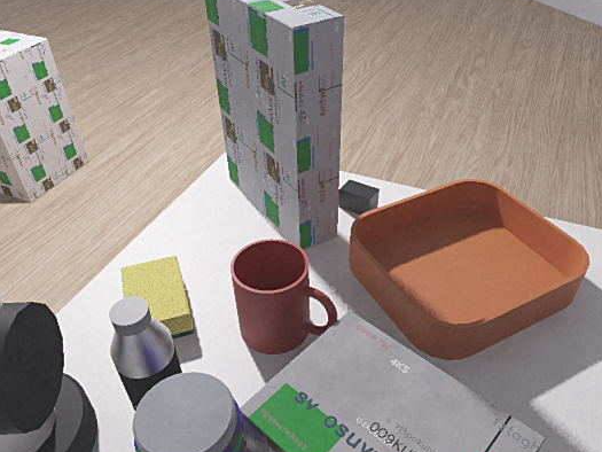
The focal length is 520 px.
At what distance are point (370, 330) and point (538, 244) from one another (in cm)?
28.6

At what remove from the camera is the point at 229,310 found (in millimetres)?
584

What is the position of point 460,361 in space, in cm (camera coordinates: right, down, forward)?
(16.4, 13.9, 52.2)

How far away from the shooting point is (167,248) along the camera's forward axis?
669mm

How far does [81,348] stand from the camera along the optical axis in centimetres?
54.9

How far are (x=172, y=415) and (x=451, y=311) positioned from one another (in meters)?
0.34

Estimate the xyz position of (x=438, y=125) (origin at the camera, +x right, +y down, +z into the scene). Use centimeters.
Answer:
(57.4, -41.7, 215.4)

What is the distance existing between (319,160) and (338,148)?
0.090ft

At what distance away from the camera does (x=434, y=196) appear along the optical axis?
0.67 m

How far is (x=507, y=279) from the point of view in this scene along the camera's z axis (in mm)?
607

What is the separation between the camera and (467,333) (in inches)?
19.56

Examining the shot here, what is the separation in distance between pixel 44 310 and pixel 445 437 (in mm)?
329

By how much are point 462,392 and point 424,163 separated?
1.59 meters

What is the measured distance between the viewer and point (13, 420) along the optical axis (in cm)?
35.3

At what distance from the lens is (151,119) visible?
7.362 ft

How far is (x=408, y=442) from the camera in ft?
1.29

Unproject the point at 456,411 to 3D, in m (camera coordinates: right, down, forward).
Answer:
(0.127, 0.151, 0.413)
